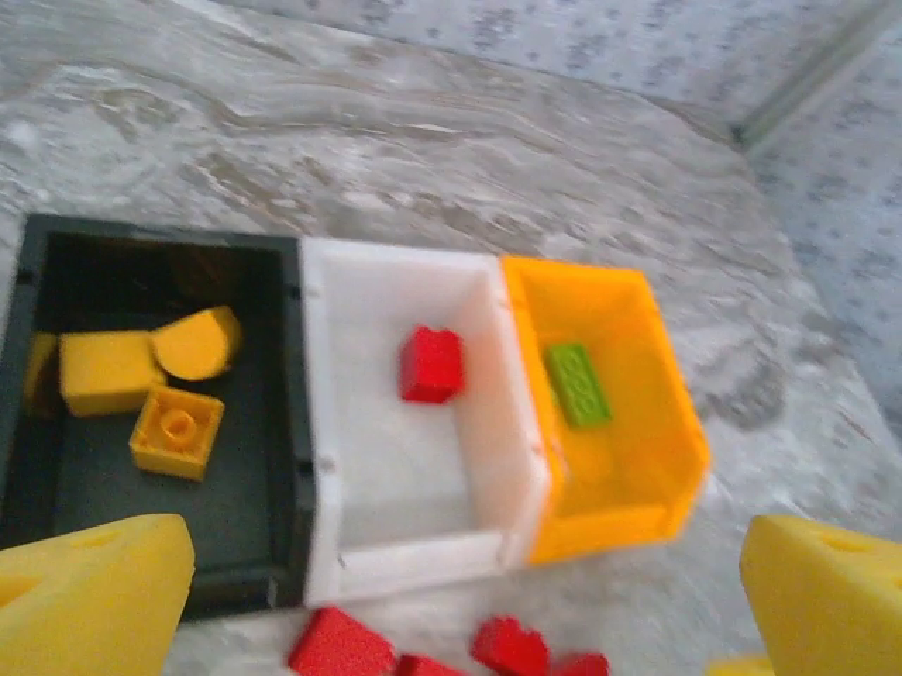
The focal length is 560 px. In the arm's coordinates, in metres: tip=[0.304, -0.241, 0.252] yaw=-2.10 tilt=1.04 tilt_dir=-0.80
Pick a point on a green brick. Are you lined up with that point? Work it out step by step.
Green brick: pixel (578, 383)
Spot straight below the gripper: (273, 625)
Gap right in the image ≈ 0.190 m
Gap up in the image ≈ 0.163 m
Image right, in the arm's axes = (cos(yaw), sin(yaw)) = (cos(-2.10), sin(-2.10)) = (-0.505, -0.863)
Image up, in the arm's axes = (-sin(yaw), cos(yaw)) = (0.863, -0.505)
Move = gap right · image right + gap up · image up = 0.190 · (-0.505, -0.863) + 0.163 · (0.863, -0.505) = (0.045, -0.246) m
New position = tip + move = (0.304, -0.241) + (0.045, -0.246) = (0.349, -0.487) m
Length of the move = √(0.045² + (-0.246)²) = 0.250 m
Lined up (within 0.02 m)? 0.250 ≥ 0.02, so no
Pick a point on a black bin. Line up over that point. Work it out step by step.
Black bin: pixel (155, 233)
Spot straight below the gripper: (273, 625)
Gap right in the image ≈ -0.093 m
Gap up in the image ≈ 0.160 m
Image right, in the arm's axes = (cos(yaw), sin(yaw)) = (cos(-2.10), sin(-2.10)) = (-0.505, -0.863)
Image up, in the arm's axes = (-sin(yaw), cos(yaw)) = (0.863, -0.505)
Move = gap right · image right + gap up · image up = -0.093 · (-0.505, -0.863) + 0.160 · (0.863, -0.505) = (0.185, -0.001) m
New position = tip + move = (0.304, -0.241) + (0.185, -0.001) = (0.489, -0.242) m
Length of the move = √(0.185² + (-0.001)²) = 0.185 m
Lined up to begin with (within 0.02 m)? 0.185 ≥ 0.02, so no
